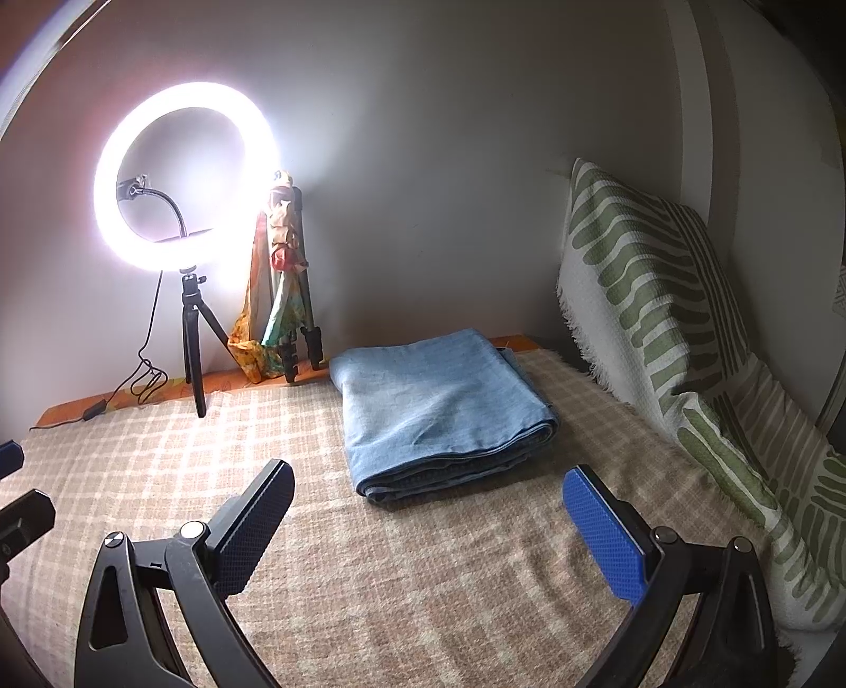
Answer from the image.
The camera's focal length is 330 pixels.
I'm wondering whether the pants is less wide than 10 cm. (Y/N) N
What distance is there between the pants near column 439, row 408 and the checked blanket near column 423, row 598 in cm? roughly 21.4 cm
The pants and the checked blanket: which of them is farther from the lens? the pants
